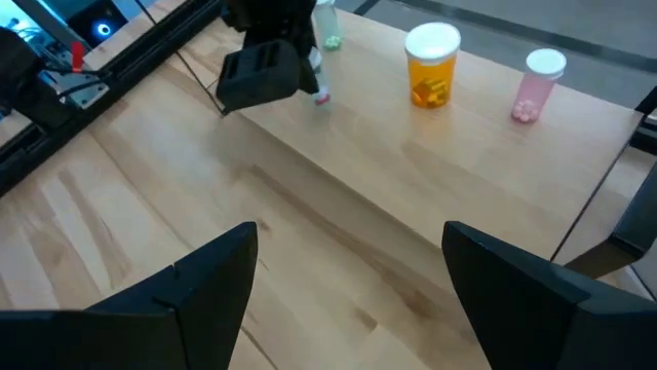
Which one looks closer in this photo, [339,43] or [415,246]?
[415,246]

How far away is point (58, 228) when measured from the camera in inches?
17.03

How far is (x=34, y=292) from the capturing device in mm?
390

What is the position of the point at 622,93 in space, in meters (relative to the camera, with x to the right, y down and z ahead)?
(1.116, -0.345, 1.236)

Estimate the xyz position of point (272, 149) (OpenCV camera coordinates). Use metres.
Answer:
(-0.067, -0.043, 0.407)

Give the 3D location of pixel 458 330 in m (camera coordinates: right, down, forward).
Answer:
(0.106, 0.118, 0.266)

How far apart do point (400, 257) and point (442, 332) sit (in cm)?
7.0

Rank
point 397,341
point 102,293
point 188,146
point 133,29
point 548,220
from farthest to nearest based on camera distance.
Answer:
point 133,29, point 188,146, point 102,293, point 397,341, point 548,220

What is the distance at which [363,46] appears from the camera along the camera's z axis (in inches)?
15.28

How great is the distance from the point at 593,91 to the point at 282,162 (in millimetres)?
1428

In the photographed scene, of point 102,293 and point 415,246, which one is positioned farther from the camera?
point 102,293

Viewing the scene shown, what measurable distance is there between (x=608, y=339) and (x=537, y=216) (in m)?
0.231

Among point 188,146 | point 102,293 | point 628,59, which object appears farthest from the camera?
point 628,59

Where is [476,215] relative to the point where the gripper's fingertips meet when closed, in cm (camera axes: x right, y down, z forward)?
(10.9, 0.6, 15.4)

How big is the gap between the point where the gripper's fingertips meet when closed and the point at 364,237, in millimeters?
218

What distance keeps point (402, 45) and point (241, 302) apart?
0.358m

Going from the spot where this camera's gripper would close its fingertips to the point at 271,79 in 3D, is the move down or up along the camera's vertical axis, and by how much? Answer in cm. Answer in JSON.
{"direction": "up", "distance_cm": 8.2}

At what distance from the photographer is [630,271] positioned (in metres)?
0.238

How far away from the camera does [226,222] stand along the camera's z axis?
1.219 feet

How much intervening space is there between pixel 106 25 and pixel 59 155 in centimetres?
182.7

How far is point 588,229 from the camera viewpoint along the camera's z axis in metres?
0.275

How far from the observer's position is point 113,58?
0.623 m

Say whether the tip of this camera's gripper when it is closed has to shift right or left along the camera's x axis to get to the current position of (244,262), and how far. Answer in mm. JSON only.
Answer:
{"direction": "left", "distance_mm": 33}

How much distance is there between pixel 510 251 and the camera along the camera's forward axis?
8.1 cm

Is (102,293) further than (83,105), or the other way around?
(83,105)

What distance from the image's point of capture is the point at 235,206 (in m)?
0.379

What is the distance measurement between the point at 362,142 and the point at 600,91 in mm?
1417
